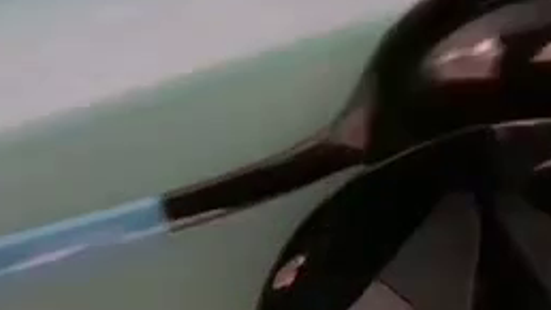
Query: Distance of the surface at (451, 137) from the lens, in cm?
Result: Around 10.1 cm.
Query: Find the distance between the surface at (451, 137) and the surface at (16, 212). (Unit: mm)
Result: Around 67 mm.
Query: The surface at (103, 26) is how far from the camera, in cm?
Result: Around 12.0 cm.
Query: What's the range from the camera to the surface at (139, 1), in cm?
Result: Around 12.0 cm.
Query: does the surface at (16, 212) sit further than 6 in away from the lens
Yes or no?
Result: No.
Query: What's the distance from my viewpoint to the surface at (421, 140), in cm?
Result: Around 10.1 cm.
